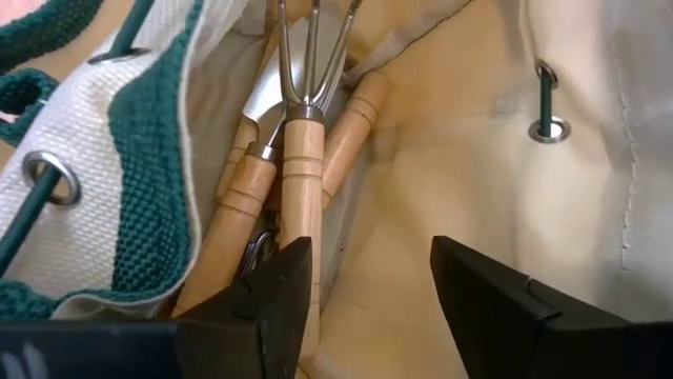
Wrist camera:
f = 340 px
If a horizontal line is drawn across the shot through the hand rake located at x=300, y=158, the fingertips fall below it.
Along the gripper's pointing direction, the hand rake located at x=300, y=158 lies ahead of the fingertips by 2 cm.
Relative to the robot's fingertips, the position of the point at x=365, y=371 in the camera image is lower.
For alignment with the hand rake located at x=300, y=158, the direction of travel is left.
